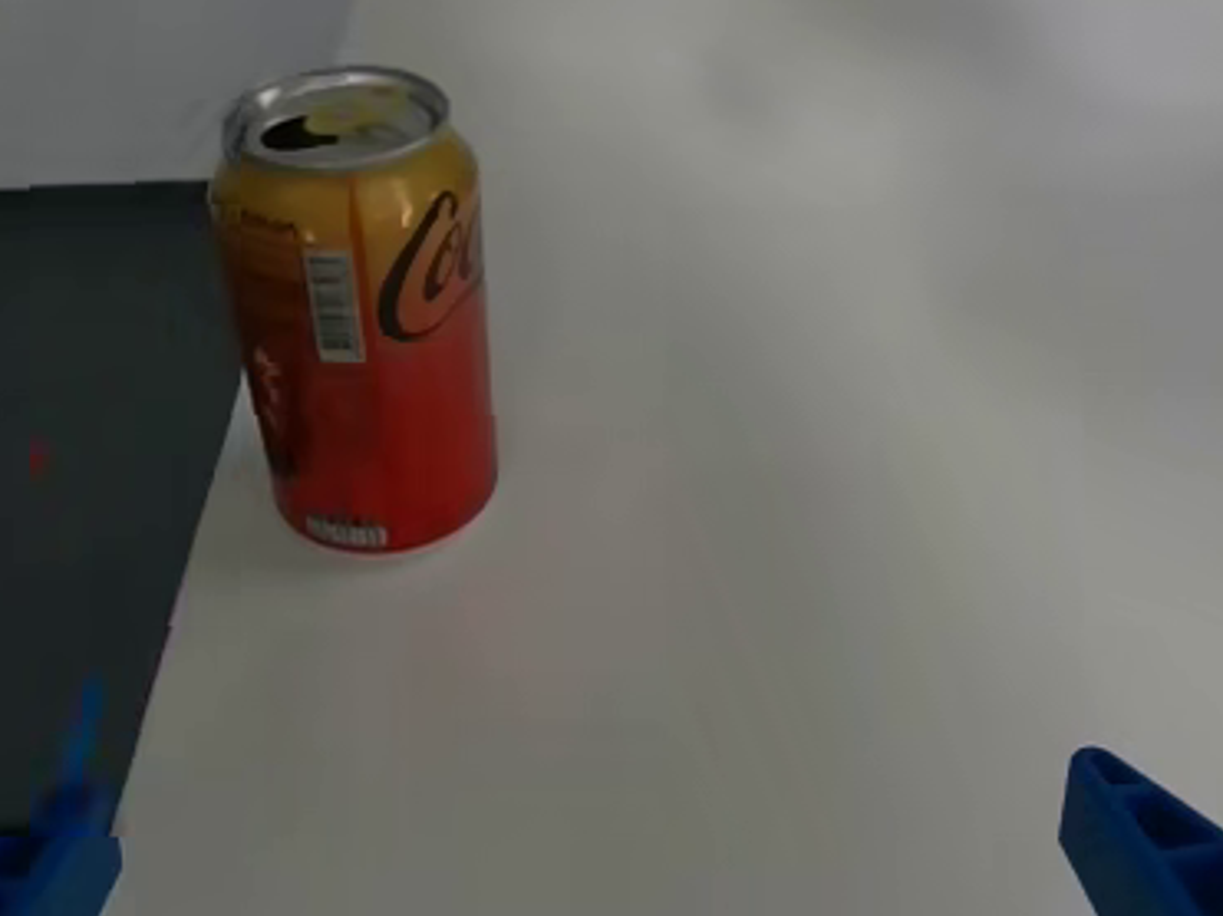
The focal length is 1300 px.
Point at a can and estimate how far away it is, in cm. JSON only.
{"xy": [354, 242], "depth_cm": 29.3}
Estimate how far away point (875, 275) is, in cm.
48.4
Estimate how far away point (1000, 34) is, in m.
0.675
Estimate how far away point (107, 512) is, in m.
1.509
